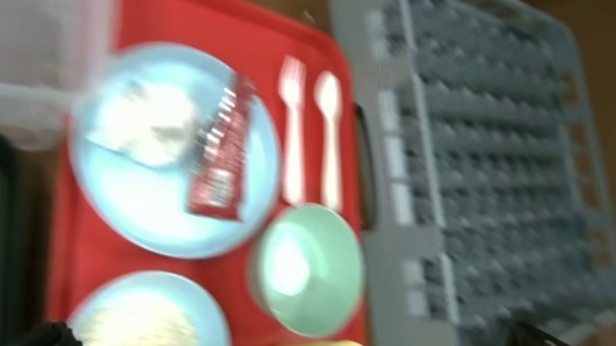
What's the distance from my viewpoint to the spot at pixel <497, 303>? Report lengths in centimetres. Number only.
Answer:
60.6
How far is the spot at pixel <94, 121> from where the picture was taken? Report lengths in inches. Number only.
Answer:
13.3
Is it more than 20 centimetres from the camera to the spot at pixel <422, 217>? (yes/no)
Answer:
Yes
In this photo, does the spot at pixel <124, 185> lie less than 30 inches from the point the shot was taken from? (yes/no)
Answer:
Yes
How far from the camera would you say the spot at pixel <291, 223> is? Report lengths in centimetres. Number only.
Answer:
43.1
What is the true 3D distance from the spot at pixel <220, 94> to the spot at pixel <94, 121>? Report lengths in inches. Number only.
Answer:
4.4
